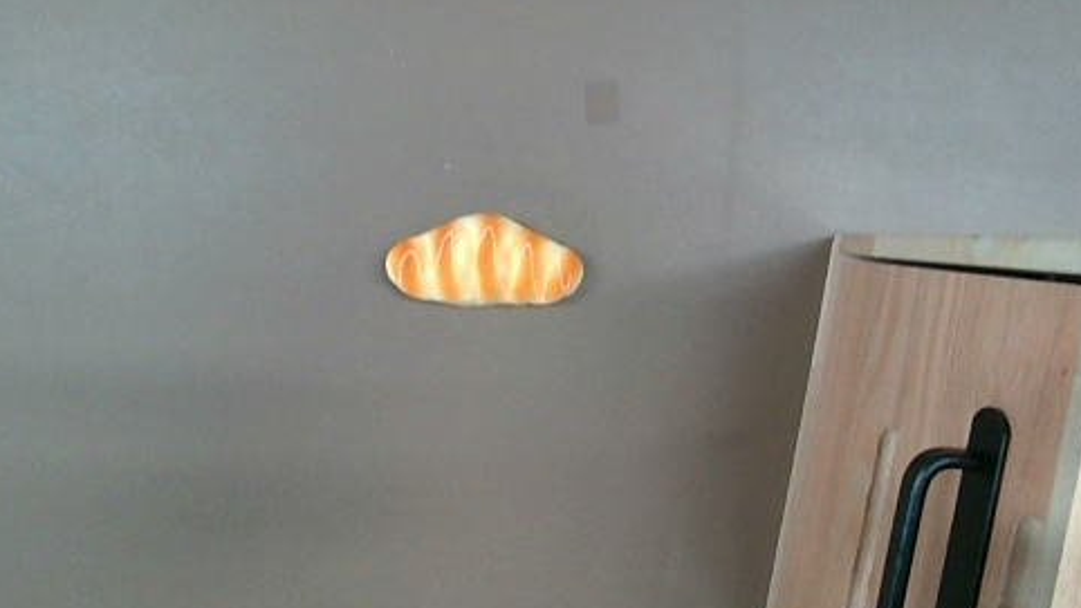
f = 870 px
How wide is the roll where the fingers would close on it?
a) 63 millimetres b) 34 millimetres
a
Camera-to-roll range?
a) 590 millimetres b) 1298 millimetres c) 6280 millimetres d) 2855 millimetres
a
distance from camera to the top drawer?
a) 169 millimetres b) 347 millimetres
b
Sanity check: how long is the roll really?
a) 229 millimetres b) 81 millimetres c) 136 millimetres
c
